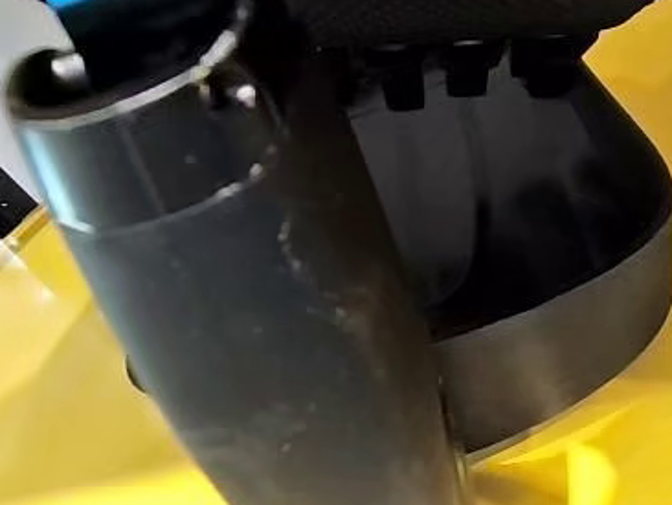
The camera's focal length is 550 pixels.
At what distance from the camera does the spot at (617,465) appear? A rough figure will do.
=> 12 centimetres
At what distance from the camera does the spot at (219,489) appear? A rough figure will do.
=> 7 centimetres
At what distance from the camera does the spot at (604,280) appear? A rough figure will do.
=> 10 centimetres
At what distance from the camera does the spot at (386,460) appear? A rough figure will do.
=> 7 centimetres
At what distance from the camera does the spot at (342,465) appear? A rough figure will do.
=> 7 centimetres
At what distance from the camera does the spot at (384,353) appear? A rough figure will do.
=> 7 centimetres
